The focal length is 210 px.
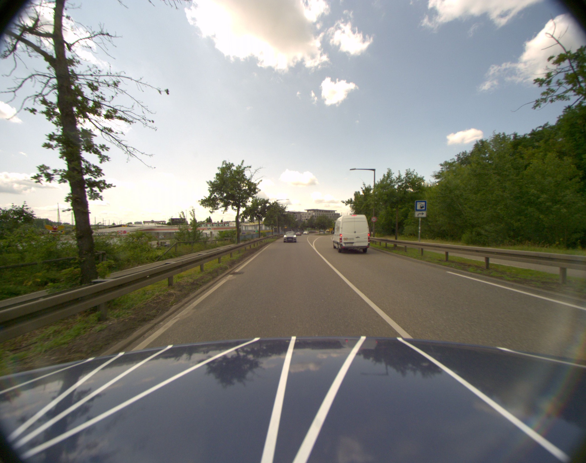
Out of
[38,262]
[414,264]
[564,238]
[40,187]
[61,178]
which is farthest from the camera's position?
[564,238]

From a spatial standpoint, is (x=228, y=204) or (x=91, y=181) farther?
(x=228, y=204)

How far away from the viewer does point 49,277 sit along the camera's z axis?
624 cm

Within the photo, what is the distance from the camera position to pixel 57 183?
3.63 meters

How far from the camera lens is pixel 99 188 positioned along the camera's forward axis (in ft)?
13.4

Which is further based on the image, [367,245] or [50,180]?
[367,245]

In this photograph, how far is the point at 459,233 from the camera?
19.0m

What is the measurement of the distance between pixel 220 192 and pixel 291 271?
8823mm

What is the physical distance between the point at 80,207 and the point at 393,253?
14.1m

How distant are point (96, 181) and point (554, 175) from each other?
1914cm

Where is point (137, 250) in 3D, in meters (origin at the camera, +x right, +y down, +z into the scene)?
(-7.33, 0.80, 9.60)

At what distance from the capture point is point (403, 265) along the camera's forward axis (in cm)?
971

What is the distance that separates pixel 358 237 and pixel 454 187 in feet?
39.8

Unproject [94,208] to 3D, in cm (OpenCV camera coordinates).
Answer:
(-387, -50, 399)

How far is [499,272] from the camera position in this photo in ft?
23.5

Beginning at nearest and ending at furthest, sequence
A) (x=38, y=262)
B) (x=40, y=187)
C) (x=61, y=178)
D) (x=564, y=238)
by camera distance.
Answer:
(x=40, y=187)
(x=61, y=178)
(x=38, y=262)
(x=564, y=238)

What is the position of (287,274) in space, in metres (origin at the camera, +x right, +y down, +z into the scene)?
(-0.25, 1.57, 7.98)

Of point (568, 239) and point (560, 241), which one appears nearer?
point (560, 241)

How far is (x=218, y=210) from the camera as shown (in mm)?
14300

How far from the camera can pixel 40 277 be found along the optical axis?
18.6 ft

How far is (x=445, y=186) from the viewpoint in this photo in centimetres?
1742

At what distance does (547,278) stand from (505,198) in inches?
326

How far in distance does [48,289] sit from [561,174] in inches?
874
